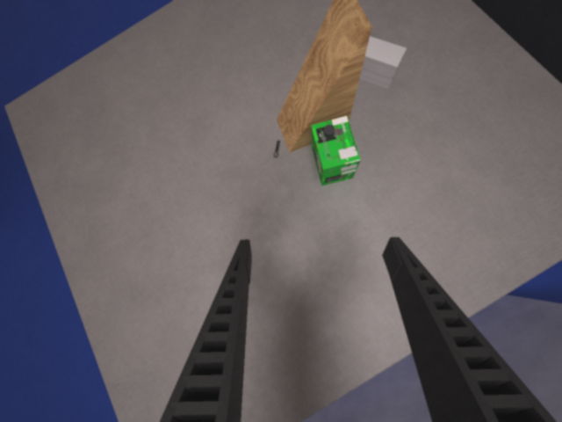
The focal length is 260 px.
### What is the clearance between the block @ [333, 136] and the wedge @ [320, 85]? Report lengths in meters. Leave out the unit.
0.007

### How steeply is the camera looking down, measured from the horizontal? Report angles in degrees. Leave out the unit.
76

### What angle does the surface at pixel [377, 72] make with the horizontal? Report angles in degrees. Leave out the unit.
90

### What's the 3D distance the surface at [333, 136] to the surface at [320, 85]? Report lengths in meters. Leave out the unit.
0.063

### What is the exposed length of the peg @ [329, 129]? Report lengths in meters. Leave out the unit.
0.011

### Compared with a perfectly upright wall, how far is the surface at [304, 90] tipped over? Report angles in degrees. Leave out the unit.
28

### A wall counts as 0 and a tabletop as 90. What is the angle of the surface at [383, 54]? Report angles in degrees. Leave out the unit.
90

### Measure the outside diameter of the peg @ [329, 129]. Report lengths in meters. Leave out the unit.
0.014

